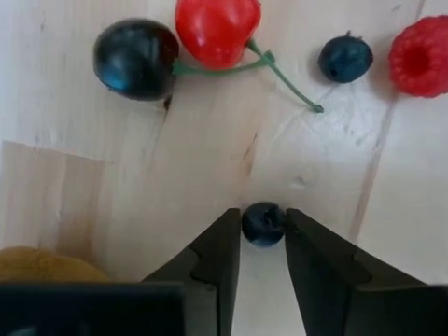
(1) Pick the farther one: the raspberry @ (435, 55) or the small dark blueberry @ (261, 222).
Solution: small dark blueberry
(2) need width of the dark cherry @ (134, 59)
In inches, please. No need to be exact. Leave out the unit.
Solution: 1
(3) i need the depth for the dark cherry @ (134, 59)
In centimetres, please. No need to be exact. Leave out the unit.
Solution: 8
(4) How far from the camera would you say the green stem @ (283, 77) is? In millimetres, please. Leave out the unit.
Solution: 102
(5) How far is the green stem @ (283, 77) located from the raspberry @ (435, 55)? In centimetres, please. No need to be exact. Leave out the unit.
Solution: 4
